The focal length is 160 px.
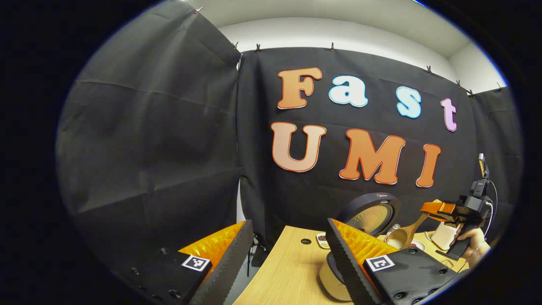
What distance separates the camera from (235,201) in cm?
100.5

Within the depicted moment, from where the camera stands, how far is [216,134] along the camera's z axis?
2.708 ft

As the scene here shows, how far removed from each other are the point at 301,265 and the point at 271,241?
712 millimetres

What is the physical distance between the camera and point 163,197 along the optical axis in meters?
0.480

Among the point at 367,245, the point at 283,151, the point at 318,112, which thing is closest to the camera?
the point at 367,245

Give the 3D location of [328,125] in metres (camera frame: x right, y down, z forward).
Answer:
(0.321, -0.176, 0.831)

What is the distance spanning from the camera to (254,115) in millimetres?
1008

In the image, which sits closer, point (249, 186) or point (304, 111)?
point (304, 111)

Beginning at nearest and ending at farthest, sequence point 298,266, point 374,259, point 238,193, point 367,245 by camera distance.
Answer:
point 374,259 → point 367,245 → point 298,266 → point 238,193

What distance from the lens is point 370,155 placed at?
0.744 metres

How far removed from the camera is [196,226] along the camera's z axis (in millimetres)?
635

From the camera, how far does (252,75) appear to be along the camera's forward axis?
99.8 centimetres

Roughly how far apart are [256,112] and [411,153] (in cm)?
104.0

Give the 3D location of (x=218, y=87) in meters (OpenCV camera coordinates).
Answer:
(-0.316, -0.431, 0.818)

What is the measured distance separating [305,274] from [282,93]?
3.569ft

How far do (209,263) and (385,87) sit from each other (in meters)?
1.116

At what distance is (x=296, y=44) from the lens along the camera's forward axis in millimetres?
890

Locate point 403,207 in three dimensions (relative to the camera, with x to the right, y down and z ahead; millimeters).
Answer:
(825, 393, 660)

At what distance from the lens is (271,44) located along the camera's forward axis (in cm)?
94.8

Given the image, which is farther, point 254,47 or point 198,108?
point 254,47

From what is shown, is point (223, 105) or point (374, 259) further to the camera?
point (223, 105)

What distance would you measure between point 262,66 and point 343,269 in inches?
47.21

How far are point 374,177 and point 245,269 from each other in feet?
4.279
